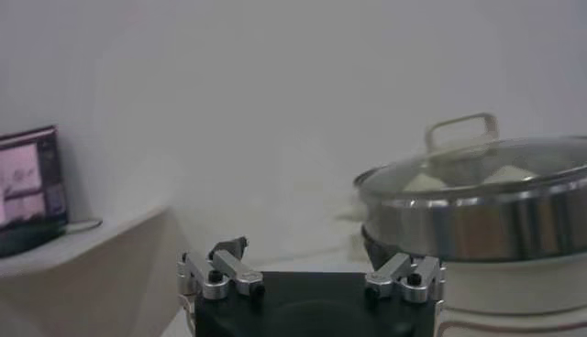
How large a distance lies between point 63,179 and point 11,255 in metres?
0.315

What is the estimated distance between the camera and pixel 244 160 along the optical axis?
2.500ft

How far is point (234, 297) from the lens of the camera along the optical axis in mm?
148

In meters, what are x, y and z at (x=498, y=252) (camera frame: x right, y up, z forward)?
(0.183, -0.074, 0.269)

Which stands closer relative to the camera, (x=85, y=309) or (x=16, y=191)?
(x=16, y=191)

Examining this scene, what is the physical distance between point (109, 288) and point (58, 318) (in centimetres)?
18.5

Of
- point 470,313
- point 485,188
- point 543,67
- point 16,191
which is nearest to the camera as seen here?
point 485,188

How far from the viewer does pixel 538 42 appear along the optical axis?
63.2 centimetres

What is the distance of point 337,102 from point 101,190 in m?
0.662

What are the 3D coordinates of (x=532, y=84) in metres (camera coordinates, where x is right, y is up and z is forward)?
(0.515, 0.185, 0.647)

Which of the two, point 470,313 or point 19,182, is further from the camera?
point 19,182

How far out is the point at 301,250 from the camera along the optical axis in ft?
2.514

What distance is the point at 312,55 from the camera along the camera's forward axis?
2.369 ft

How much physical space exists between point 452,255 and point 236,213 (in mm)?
574

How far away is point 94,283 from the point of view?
0.824 m

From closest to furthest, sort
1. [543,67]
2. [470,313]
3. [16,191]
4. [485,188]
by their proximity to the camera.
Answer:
1. [485,188]
2. [470,313]
3. [543,67]
4. [16,191]

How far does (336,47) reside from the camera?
713 mm

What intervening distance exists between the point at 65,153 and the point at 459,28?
101.8 centimetres

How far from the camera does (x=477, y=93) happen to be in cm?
66.9

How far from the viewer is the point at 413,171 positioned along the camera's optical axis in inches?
20.09

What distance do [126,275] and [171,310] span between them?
156 mm

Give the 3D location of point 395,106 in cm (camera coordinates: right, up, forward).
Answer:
(23.8, 15.0, 71.3)

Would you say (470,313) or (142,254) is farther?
(142,254)
